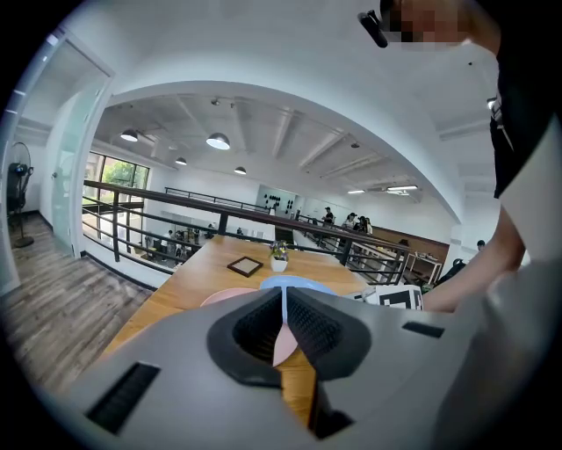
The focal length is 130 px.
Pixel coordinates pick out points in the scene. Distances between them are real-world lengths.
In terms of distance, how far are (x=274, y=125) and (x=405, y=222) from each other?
585.7cm

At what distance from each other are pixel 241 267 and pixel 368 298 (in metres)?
0.51

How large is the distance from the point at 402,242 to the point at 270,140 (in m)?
6.36

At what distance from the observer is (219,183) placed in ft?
17.67

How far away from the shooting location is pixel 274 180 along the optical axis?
561.1cm

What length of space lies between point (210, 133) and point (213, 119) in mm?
952

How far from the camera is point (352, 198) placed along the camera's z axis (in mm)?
6175

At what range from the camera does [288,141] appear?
424.0 cm

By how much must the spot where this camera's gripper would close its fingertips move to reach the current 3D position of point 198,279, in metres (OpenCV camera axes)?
(-0.306, 0.145, 0.293)

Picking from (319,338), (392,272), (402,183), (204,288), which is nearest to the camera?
(319,338)

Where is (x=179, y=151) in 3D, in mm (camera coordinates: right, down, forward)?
(-4443, -3145, 4453)

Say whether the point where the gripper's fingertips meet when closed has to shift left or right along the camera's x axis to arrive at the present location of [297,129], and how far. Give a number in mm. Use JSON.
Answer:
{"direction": "right", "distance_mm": 439}

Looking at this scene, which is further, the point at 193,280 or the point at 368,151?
the point at 368,151

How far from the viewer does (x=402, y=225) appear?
4.13m

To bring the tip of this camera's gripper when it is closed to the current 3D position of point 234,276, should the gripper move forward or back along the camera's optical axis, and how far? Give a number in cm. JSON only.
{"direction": "forward", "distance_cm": 39.1}

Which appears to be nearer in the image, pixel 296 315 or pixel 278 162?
pixel 296 315

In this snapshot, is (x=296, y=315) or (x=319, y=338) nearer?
(x=319, y=338)

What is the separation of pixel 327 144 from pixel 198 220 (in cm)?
557.2

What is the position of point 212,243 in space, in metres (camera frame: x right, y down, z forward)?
(-0.431, 0.117, 0.763)

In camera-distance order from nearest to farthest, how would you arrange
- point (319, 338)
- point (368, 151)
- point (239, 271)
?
point (319, 338)
point (239, 271)
point (368, 151)

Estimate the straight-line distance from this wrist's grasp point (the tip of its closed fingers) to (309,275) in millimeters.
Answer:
622

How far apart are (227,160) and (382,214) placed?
699.0cm

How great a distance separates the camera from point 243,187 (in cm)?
559.0

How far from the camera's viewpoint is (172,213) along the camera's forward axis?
462.1cm

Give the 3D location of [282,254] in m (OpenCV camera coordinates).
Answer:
(0.000, 0.143, 0.614)

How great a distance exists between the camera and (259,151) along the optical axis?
5.21 meters

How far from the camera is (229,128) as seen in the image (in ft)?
12.04
